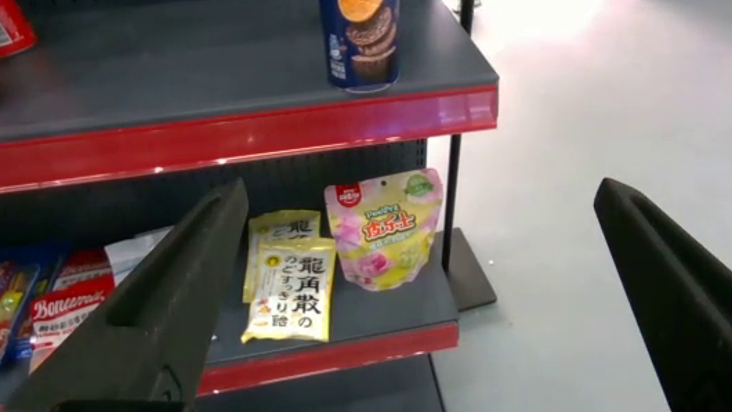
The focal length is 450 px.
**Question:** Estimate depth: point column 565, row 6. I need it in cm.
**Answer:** Roughly 291.2 cm from the viewpoint.

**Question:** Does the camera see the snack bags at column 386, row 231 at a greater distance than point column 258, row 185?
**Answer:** Nope

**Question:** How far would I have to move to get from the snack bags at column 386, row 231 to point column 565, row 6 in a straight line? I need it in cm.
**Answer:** The distance is about 290.6 cm.

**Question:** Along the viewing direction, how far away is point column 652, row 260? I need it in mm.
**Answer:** The camera is 97 mm from point column 652, row 260.

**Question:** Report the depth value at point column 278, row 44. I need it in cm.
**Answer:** It's roughly 47.8 cm from the lens.

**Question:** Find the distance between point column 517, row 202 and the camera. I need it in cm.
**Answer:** Close to 167.9 cm.

